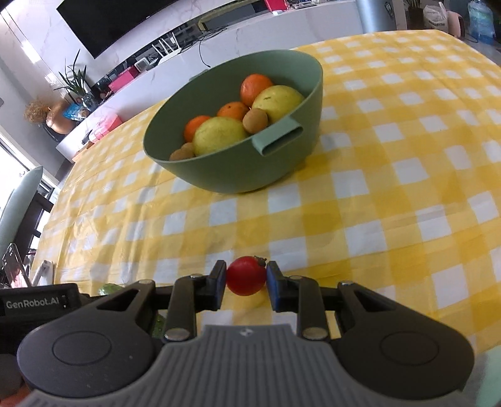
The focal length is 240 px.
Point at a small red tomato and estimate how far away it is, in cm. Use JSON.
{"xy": [246, 275], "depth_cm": 13.2}
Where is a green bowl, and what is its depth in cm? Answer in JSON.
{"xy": [234, 178], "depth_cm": 19.2}
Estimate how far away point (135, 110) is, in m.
1.677
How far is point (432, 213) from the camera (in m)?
0.146
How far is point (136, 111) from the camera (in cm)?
168.9
